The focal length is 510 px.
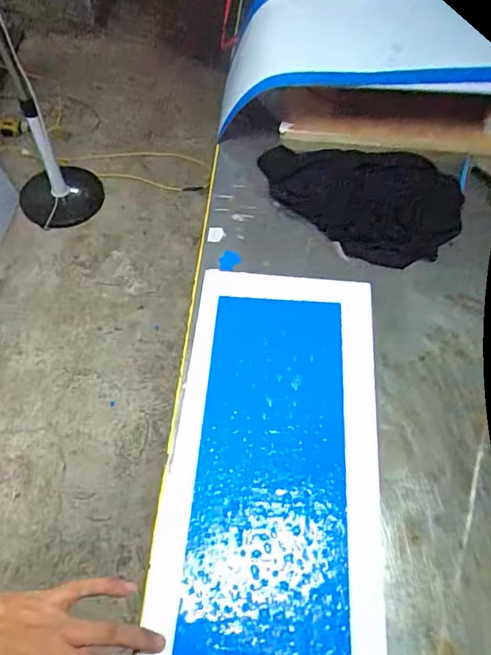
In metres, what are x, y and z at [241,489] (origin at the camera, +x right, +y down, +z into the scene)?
(-0.004, 0.153, 0.480)

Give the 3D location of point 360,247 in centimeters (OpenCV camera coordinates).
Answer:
(14.8, -10.2, 65.1)

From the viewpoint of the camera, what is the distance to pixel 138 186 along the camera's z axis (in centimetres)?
180.5

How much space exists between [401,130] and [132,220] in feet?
3.623

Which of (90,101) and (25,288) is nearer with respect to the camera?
(25,288)

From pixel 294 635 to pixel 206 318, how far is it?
329mm

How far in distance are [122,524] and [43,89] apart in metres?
1.759

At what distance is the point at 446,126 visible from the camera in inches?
28.62

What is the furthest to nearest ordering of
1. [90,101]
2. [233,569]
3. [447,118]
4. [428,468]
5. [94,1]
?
[90,101] → [94,1] → [447,118] → [428,468] → [233,569]

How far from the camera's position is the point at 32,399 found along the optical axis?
1.346 m

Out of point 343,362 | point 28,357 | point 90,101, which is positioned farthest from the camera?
point 90,101

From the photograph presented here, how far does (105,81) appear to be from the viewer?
1845 mm

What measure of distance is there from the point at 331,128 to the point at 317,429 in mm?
460

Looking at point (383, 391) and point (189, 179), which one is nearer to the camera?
point (383, 391)

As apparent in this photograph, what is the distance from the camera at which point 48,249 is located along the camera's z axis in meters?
1.617

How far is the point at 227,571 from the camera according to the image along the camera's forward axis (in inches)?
17.36

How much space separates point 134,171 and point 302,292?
1.438 metres

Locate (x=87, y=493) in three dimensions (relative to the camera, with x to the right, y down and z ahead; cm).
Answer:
(-37.9, 39.8, 121.7)

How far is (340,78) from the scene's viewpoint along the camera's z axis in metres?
0.677

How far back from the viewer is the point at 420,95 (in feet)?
2.271

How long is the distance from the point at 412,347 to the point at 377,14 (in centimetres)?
51.2

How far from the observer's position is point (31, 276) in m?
1.535

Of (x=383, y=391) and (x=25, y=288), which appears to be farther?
(x=25, y=288)
